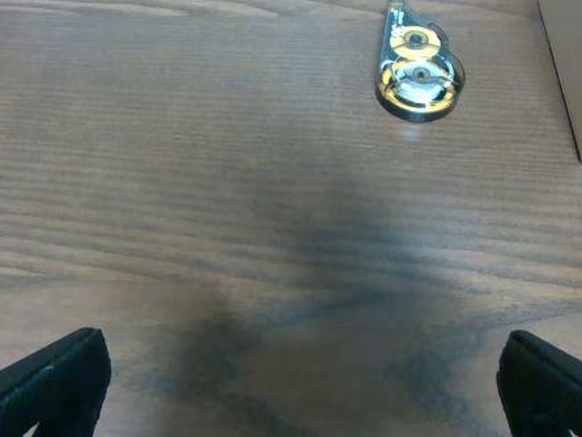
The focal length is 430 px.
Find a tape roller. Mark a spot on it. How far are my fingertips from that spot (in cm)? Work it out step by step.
Where the fingertips would meet: at (296, 352), depth ≈ 9.5 cm
Tape roller: at (420, 81), depth ≈ 22.8 cm
Ahead = object depth − fingertip depth = 22.8 − 9.5 = 13.3 cm
Right of the fingertips ≈ 6.5 cm
Down from the fingertips ≈ -9.8 cm
Straight-line distance = √(ahead² + right² + down²) = √(13.3² + 6.5² + (-9.8)²) = 17.8 cm
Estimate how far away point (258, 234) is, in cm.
20.0
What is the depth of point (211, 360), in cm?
17.3
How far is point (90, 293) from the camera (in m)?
0.187
